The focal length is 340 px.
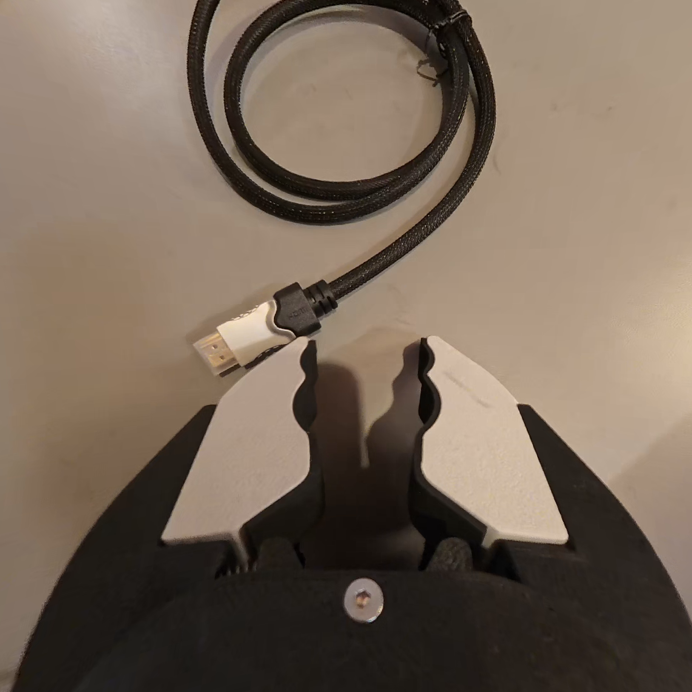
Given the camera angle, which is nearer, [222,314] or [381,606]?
[381,606]

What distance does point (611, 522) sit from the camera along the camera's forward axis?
2.31 inches

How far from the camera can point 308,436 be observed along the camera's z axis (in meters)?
0.082

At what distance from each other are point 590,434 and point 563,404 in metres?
0.015

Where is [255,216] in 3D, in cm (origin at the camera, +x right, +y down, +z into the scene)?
(-4.2, -6.0, 16.9)

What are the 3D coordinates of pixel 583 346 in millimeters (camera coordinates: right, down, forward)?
(101, 1, 137)

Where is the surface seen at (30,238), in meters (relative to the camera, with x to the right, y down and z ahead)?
(-0.150, -0.050, 0.179)

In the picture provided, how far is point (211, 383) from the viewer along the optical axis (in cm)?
15.2

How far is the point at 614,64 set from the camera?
16.6 cm

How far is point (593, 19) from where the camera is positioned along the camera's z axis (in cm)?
17.3

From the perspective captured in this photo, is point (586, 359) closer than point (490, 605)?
No

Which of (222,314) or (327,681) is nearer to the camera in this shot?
(327,681)

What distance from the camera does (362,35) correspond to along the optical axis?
0.186 meters

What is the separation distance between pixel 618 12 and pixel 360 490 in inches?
10.42

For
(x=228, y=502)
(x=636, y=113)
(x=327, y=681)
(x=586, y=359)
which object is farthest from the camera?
(x=636, y=113)

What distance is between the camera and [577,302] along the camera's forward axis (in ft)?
0.466

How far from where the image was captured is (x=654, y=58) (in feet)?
0.539

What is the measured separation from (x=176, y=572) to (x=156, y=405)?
0.110 metres

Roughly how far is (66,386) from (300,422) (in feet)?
0.409

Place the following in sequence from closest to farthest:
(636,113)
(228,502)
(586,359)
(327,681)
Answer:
(327,681) → (228,502) → (586,359) → (636,113)

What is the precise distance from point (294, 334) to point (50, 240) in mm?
133

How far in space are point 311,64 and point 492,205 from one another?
119mm

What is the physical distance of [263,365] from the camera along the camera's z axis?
11.1cm
